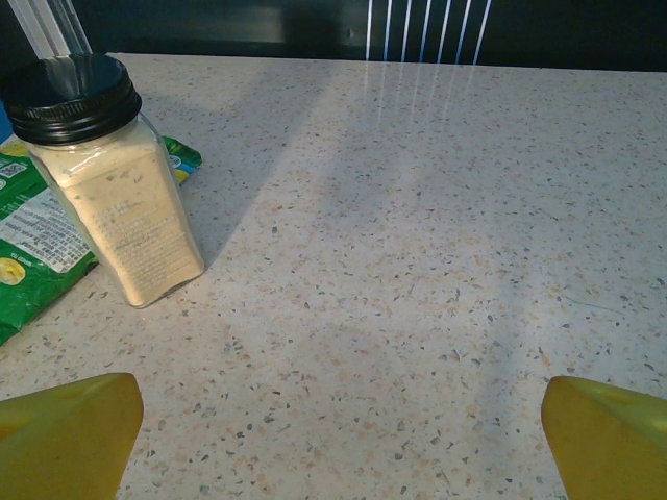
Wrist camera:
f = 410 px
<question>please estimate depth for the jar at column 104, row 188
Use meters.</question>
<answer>0.151 meters</answer>
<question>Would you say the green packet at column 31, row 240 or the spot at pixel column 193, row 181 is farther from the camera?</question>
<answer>the spot at pixel column 193, row 181</answer>
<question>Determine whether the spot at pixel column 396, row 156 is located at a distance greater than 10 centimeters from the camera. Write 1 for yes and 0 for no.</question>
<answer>1</answer>
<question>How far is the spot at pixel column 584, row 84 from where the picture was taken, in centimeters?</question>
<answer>37.0 centimeters</answer>
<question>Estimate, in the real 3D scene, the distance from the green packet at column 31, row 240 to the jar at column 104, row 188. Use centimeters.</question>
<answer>8.7 centimeters</answer>
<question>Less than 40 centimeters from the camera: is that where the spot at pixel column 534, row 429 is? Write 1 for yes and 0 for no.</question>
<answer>1</answer>
